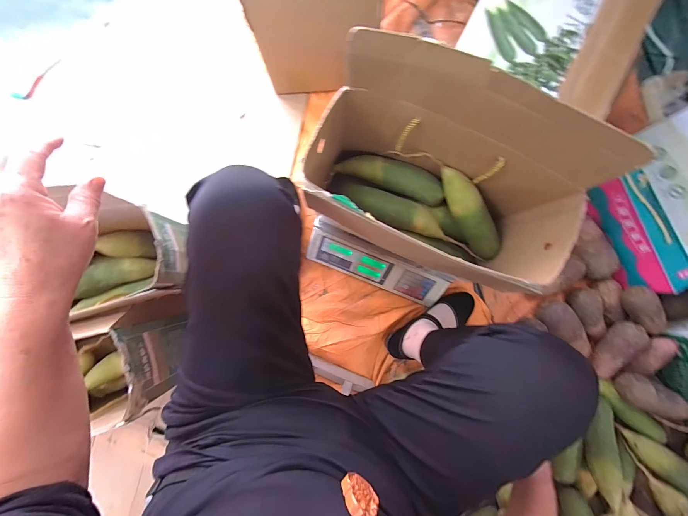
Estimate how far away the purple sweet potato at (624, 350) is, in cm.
67.6
